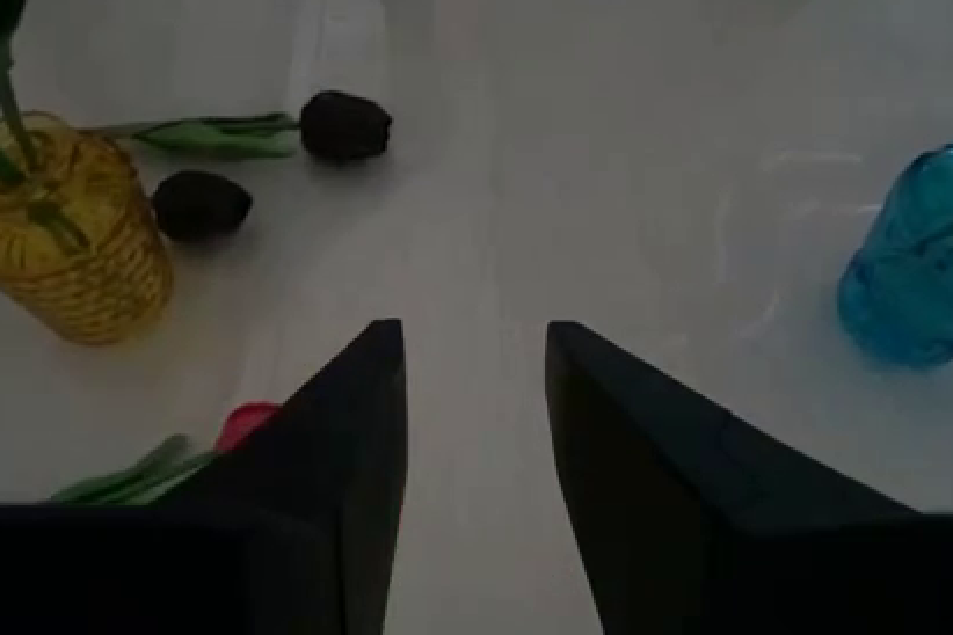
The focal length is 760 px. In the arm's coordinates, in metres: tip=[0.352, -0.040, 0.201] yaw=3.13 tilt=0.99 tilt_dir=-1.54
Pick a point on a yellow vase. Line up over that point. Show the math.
Yellow vase: pixel (82, 267)
Spot straight below the gripper: (472, 599)
Gap right in the image ≈ -0.142 m
Gap up in the image ≈ 0.102 m
Image right, in the arm's axes = (cos(yaw), sin(yaw)) = (cos(3.13), sin(3.13)) = (-1.000, 0.012)
Image up, in the arm's axes = (-sin(yaw), cos(yaw)) = (-0.012, -1.000)
Move = gap right * image right + gap up * image up = -0.142 * (-1.000, 0.012) + 0.102 * (-0.012, -1.000) = (0.141, -0.104) m
Goal = tip + move = (0.352, -0.040) + (0.141, -0.104) = (0.493, -0.144) m
Length of the move = sqrt(0.141^2 + (-0.104)^2) = 0.175 m
Lined up already (within 0.02 m)? 0.175 >= 0.02, so no
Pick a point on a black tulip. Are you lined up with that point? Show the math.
Black tulip: pixel (344, 121)
Spot straight below the gripper: (472, 599)
Gap right in the image ≈ -0.053 m
Gap up in the image ≈ 0.208 m
Image right, in the arm's axes = (cos(yaw), sin(yaw)) = (cos(3.13), sin(3.13)) = (-1.000, 0.012)
Image up, in the arm's axes = (-sin(yaw), cos(yaw)) = (-0.012, -1.000)
Move = gap right * image right + gap up * image up = -0.053 * (-1.000, 0.012) + 0.208 * (-0.012, -1.000) = (0.051, -0.209) m
Goal = tip + move = (0.352, -0.040) + (0.051, -0.209) = (0.403, -0.249) m
Length of the move = sqrt(0.051^2 + (-0.209)^2) = 0.215 m
Lined up (within 0.02 m)? 0.215 >= 0.02, so no
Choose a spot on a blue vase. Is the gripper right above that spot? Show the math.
Blue vase: pixel (947, 286)
Spot straight below the gripper: (472, 599)
Gap right in the image ≈ 0.177 m
Gap up in the image ≈ 0.092 m
Image right, in the arm's axes = (cos(yaw), sin(yaw)) = (cos(3.13), sin(3.13)) = (-1.000, 0.012)
Image up, in the arm's axes = (-sin(yaw), cos(yaw)) = (-0.012, -1.000)
Move = gap right * image right + gap up * image up = 0.177 * (-1.000, 0.012) + 0.092 * (-0.012, -1.000) = (-0.178, -0.090) m
Goal = tip + move = (0.352, -0.040) + (-0.178, -0.090) = (0.174, -0.130) m
Length of the move = sqrt((-0.178)^2 + (-0.090)^2) = 0.199 m
Lined up (within 0.02 m)? 0.199 >= 0.02, so no
